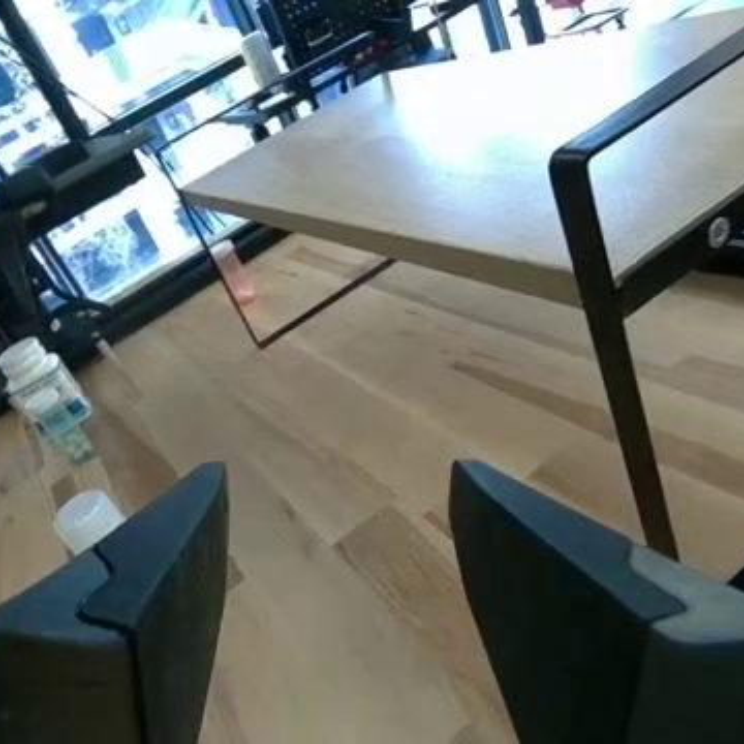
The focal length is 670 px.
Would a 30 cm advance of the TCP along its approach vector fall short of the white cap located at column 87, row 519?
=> no
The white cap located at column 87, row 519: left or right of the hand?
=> left
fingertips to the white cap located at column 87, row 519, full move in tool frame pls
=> left by 11.5 cm; down by 13.8 cm; forward by 20.4 cm
